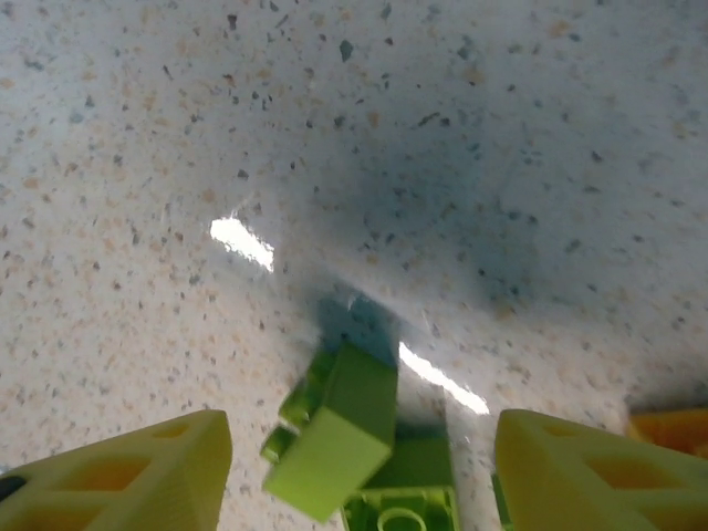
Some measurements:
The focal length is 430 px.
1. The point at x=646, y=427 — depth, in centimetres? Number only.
11.7
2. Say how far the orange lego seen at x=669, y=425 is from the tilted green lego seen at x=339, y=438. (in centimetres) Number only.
8.9
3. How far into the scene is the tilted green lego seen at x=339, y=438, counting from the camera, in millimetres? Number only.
99
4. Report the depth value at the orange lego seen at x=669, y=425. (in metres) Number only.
0.114
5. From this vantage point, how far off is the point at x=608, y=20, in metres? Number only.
0.092
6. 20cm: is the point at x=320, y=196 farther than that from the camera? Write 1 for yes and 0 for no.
0
